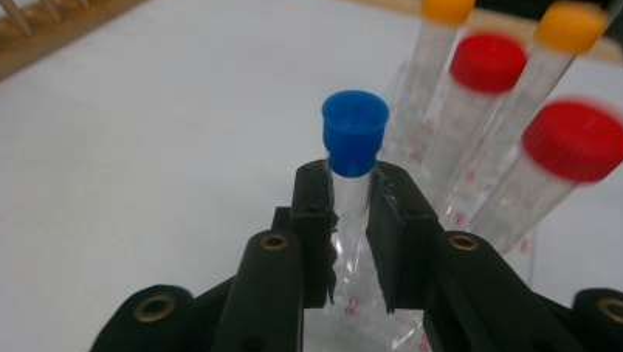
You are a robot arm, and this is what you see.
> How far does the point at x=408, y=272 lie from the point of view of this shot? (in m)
0.078
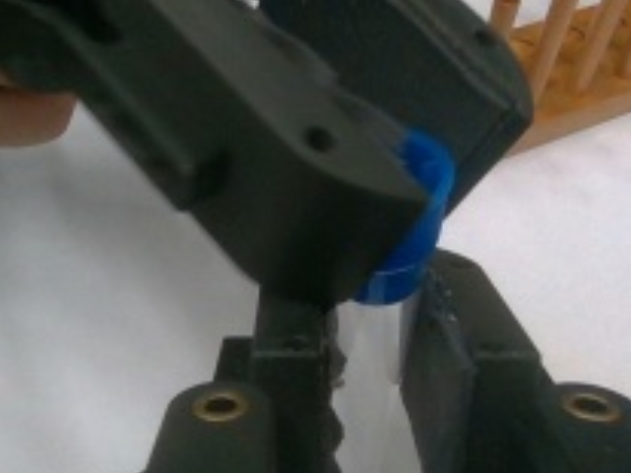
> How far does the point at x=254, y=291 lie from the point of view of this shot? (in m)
0.244
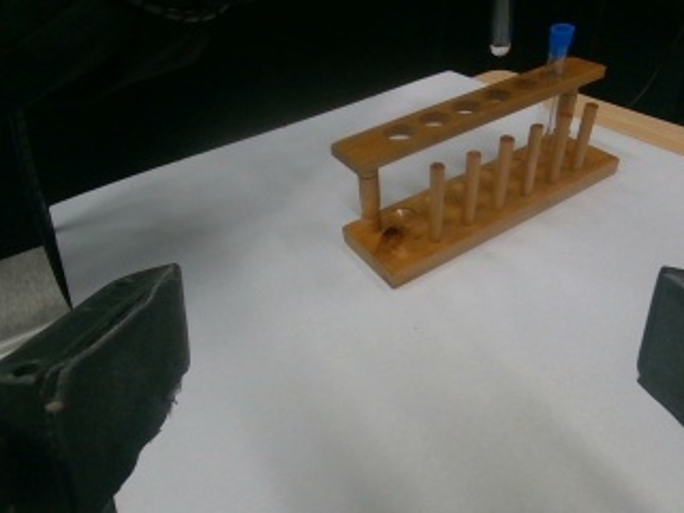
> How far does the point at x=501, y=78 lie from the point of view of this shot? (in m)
0.625
